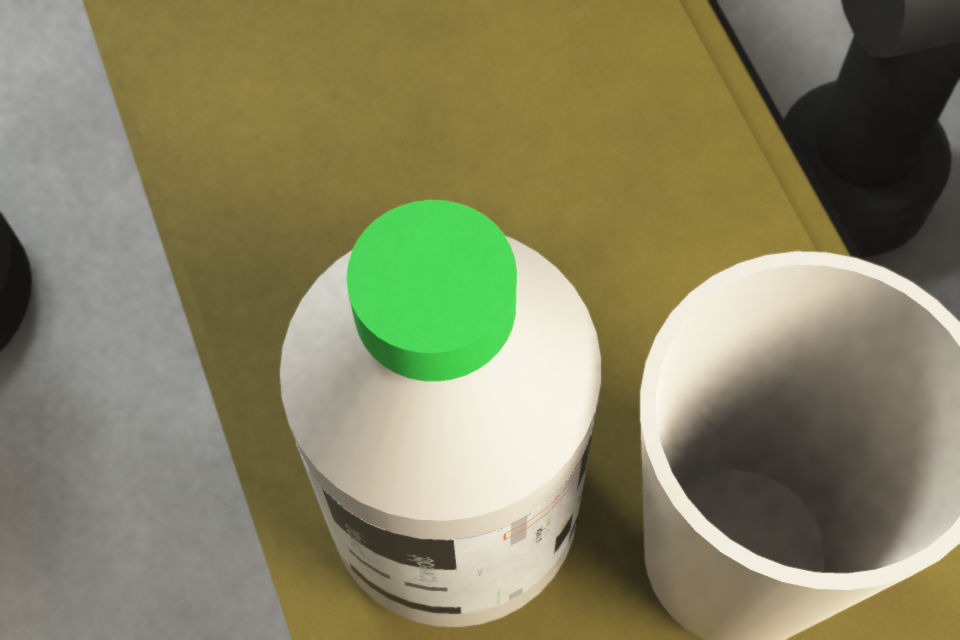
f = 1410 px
Question: Camera distance of the bottle near <444, 412>?
Answer: Around 10.2 inches.

Question: What depth does the camera see the cup near <797, 443> at?
Answer: 13.6 inches, roughly.

Question: How do the spot at <843, 552> and the spot at <250, 301> compare, which is closer to the camera?
Answer: Looks like the spot at <843, 552>.

Question: I want to know how far the spot at <833, 273> is from the bottle near <444, 412>.
Answer: Roughly 3.4 inches.

Question: Can you tell how far the spot at <594, 119> is from the camera?
Answer: Depth: 16.5 inches.

Question: Which has the lower depth value, the spot at <574, 487> or the spot at <829, 67>?
Answer: Closer: the spot at <574, 487>

Question: For this photo, is the spot at <833, 273> or the spot at <248, 243> closer to the camera?
Answer: It's the spot at <833, 273>.

Question: what's the real distance the spot at <248, 243> to the cup near <797, 443>
Answer: It comes to 6.4 inches.

